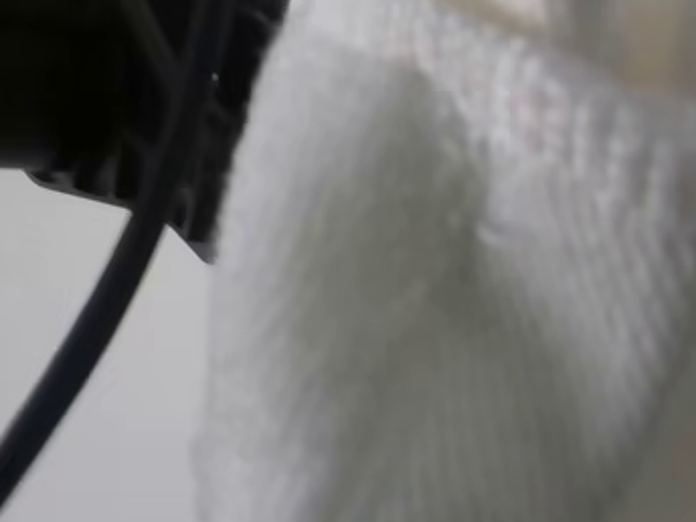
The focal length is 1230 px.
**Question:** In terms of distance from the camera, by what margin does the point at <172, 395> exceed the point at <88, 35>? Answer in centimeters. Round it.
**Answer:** about 15 centimetres

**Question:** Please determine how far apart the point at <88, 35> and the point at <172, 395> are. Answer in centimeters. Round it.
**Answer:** about 18 centimetres

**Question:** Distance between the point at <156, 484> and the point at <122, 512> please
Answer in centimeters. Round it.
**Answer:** about 3 centimetres

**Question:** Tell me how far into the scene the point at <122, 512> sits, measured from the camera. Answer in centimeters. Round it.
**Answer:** about 43 centimetres

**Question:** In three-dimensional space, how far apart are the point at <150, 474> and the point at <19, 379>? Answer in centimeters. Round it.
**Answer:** about 10 centimetres

